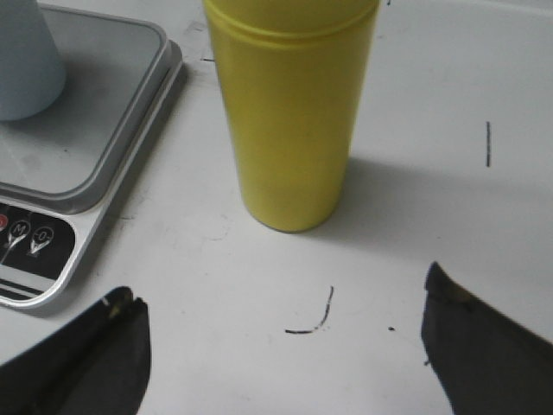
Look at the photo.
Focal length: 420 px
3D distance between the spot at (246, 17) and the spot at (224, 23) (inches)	0.4
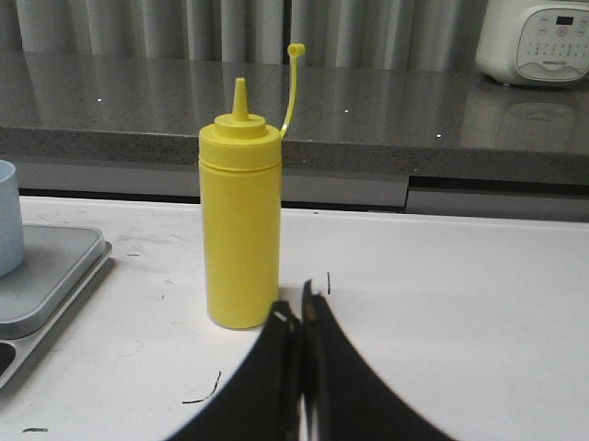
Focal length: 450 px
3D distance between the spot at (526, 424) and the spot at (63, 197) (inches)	22.9
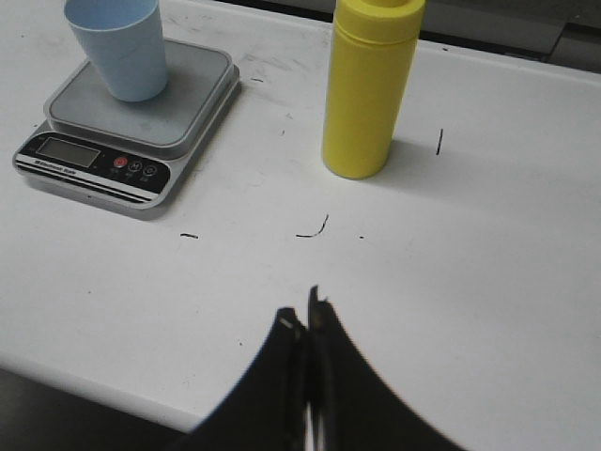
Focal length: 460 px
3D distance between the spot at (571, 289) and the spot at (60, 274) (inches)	16.1
